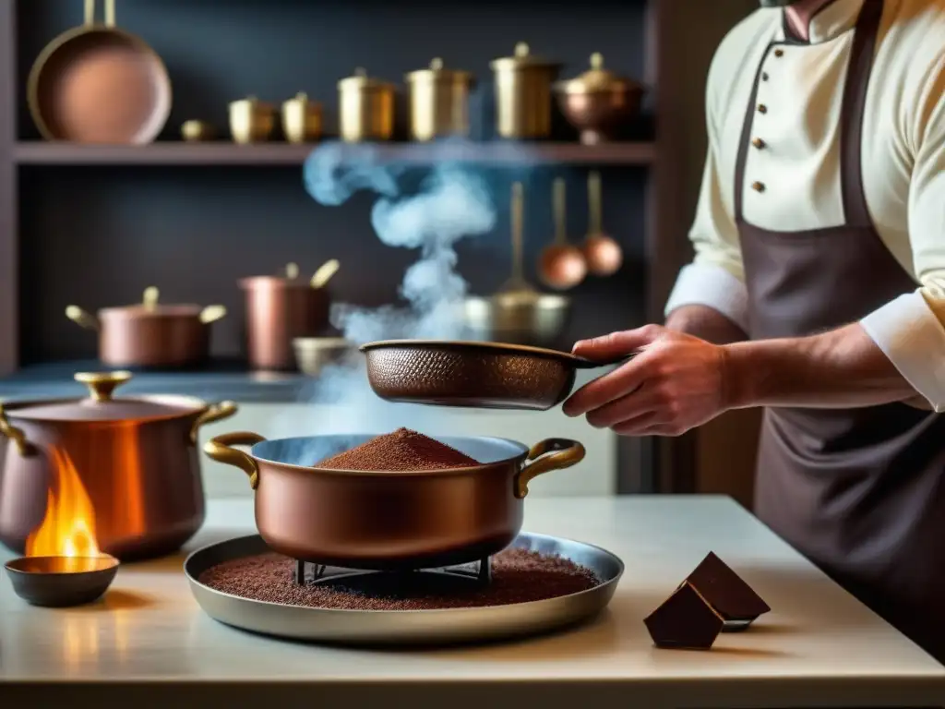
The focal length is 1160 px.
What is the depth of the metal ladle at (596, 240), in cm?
341.8
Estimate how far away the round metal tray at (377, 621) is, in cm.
100.3
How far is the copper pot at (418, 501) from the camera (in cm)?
107.1
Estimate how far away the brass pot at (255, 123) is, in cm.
322.1
